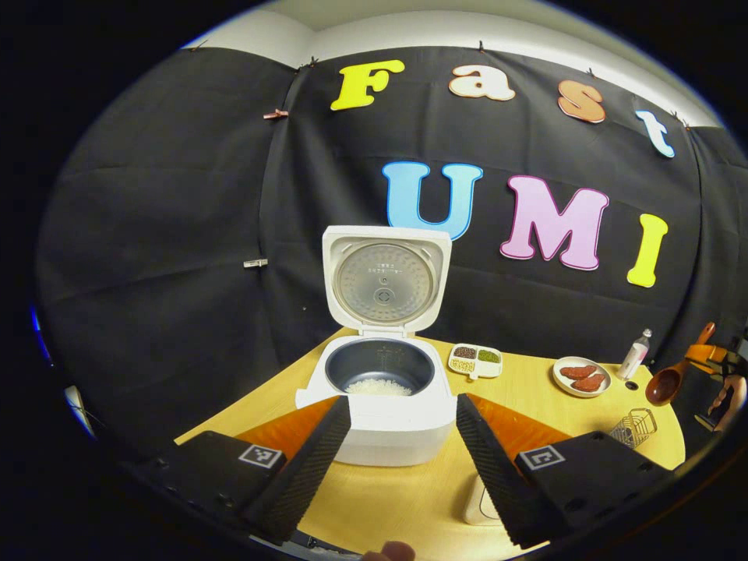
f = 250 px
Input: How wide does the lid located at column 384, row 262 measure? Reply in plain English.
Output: My estimate is 0.240 meters.
